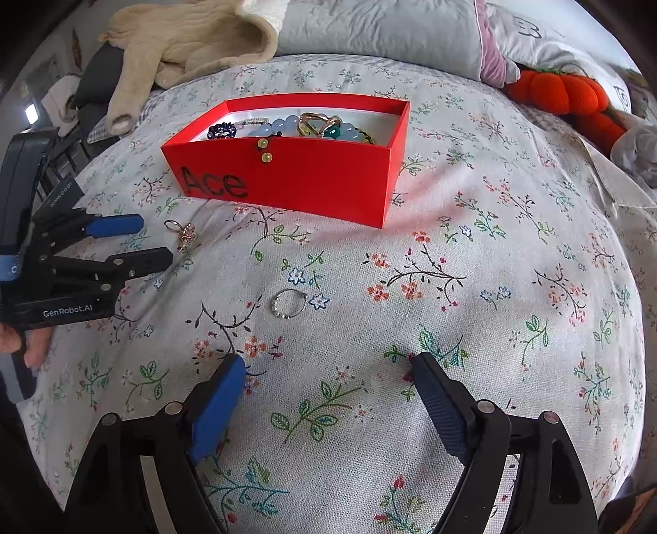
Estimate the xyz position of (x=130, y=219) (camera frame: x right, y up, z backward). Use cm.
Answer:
(-17.8, 6.2, -16.8)

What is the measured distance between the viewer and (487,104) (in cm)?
26.3

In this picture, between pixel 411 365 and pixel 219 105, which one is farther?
pixel 219 105

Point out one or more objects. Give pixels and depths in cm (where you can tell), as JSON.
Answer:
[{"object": "silver beaded ring", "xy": [290, 302]}, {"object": "dark card", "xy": [61, 192]}, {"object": "gold earring", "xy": [180, 231], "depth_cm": 17.1}, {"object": "orange pumpkin plush", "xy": [566, 94]}]

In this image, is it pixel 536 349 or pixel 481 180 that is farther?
pixel 481 180

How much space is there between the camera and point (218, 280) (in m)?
0.14

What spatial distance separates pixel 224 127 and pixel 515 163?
29.2 cm

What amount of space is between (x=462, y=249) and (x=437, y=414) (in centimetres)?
10.1

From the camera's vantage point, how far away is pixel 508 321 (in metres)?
0.12

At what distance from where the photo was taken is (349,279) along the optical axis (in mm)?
133

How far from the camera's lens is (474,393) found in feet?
0.33

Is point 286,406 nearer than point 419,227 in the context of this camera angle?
Yes

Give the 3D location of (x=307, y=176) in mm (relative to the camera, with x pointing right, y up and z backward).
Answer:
(-12, 65, -135)

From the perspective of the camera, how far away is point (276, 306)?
129 millimetres

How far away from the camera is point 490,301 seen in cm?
12.4

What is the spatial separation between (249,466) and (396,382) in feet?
0.24

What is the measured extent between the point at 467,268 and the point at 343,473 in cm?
12.7

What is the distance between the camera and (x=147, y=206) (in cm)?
19.1
